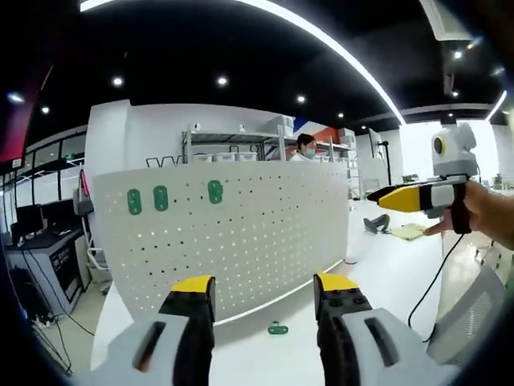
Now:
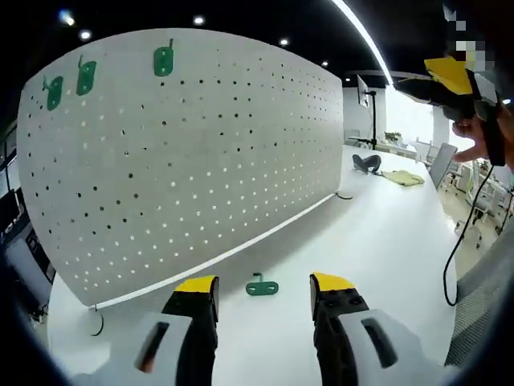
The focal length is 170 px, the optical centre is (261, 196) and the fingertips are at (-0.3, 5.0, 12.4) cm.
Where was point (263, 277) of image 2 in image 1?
[279, 324]
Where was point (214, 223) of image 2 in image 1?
[238, 286]
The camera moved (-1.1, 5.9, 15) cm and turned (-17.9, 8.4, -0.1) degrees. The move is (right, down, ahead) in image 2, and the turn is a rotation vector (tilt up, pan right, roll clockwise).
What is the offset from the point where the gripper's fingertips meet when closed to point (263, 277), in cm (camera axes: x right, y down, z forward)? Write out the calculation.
Same point in image 1: (279, 324)
Lens distortion: too large to triangulate
Estimated depth ≈ 24.0 cm
Right of the camera ≈ 0.3 cm
Down from the camera ≈ 12.4 cm
From the fingertips = (right, down, depth) - fingertips = (0.3, 12.4, 24.0) - (-0.3, 5.0, 12.4) = (0.6, 7.4, 11.6) cm
Between the fingers? no
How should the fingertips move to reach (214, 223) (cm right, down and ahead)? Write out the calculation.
Same point in image 1: (238, 286)
Lens distortion: too large to triangulate
Estimated depth ≈ 25.2 cm
Right of the camera ≈ -7.3 cm
Down from the camera ≈ 4.2 cm
From the fingertips = (right, down, depth) - fingertips = (-7.3, 4.2, 25.2) - (-0.3, 5.0, 12.4) = (-7.0, -0.8, 12.8) cm
Between the fingers? no
